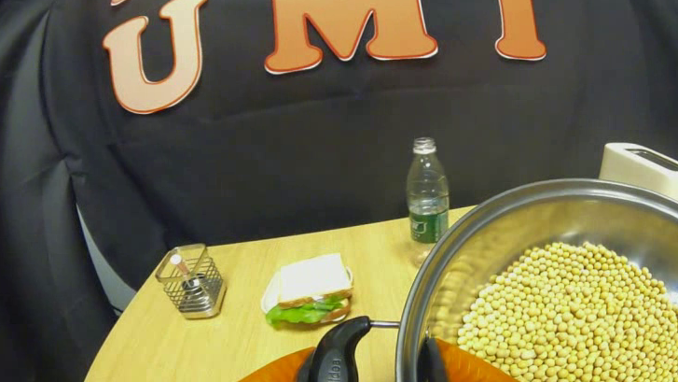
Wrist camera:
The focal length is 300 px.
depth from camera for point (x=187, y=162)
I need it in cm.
64.6
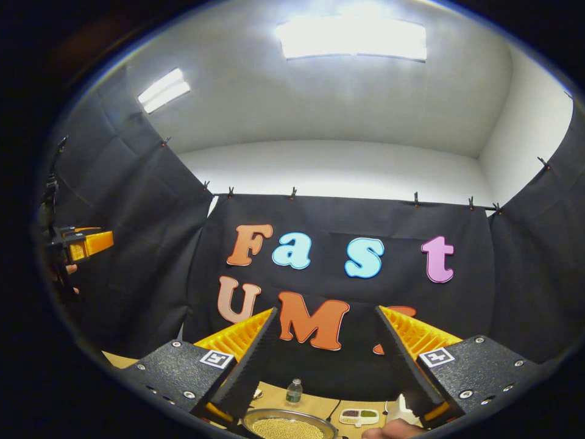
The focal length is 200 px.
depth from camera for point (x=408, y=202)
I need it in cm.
89.0
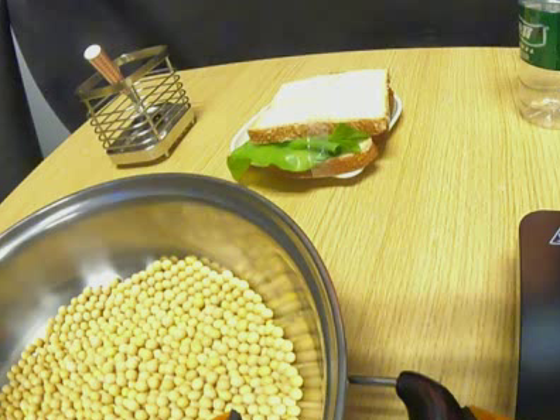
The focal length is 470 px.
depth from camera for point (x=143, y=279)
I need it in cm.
26.3
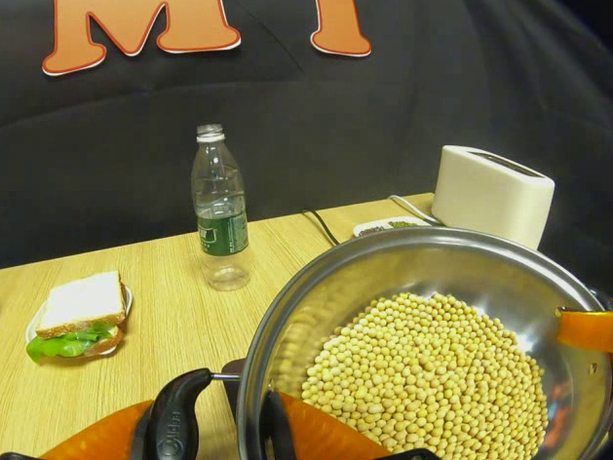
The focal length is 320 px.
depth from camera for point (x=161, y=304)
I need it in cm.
33.4
